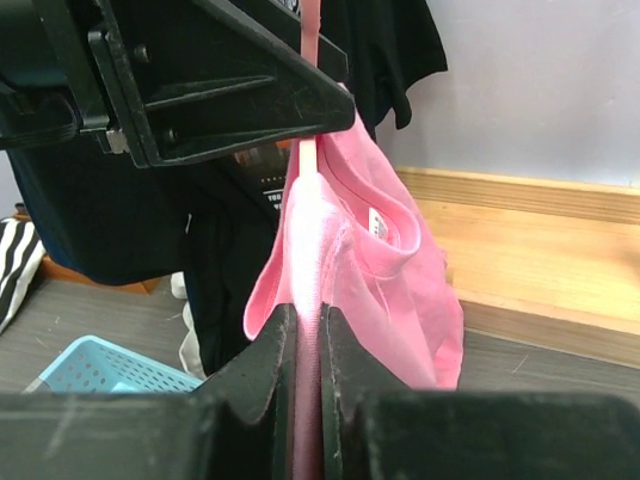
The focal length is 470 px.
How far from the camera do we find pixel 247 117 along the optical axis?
7.21 inches

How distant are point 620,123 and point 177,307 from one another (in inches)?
25.72

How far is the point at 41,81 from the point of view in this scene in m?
0.180

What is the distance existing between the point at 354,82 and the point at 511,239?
0.979ft

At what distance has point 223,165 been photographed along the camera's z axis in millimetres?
406

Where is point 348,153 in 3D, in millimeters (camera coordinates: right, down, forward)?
(13, -41, 224)

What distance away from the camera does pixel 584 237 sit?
604 millimetres

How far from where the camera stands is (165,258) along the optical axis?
1.344 ft

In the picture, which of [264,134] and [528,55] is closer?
[264,134]

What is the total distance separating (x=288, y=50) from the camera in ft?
0.562

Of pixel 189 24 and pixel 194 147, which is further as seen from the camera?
pixel 194 147

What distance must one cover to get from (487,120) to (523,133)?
5.5 cm

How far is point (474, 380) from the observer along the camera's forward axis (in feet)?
1.593

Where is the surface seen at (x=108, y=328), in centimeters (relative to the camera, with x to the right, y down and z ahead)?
(-29.2, 12.3, 63.5)

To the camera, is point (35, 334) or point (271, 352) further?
point (35, 334)

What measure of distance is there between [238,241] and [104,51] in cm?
29.9

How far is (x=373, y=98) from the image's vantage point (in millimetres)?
536
